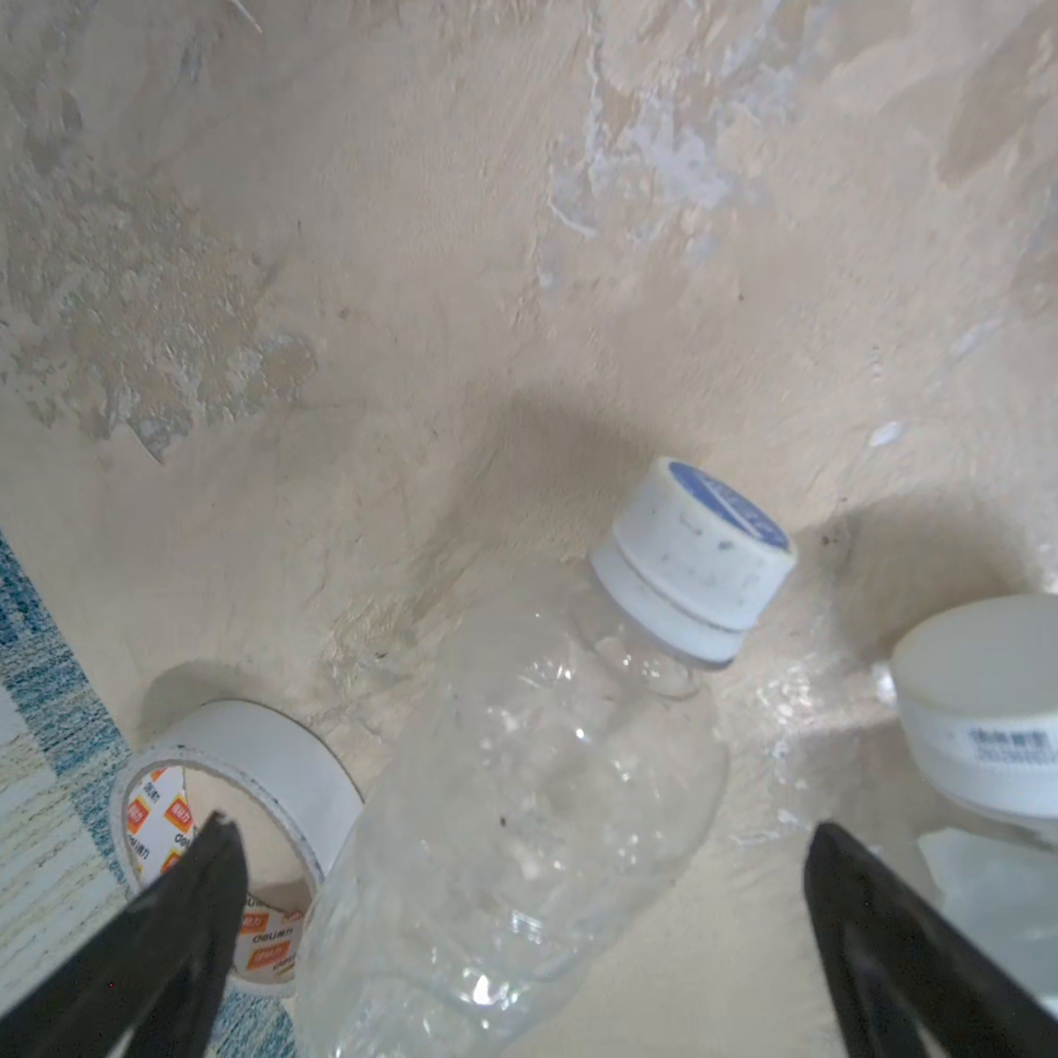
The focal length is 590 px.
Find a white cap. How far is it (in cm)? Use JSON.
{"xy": [695, 560], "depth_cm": 9.8}
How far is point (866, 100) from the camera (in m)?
0.11
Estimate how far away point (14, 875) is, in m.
0.24
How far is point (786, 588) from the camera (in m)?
0.14
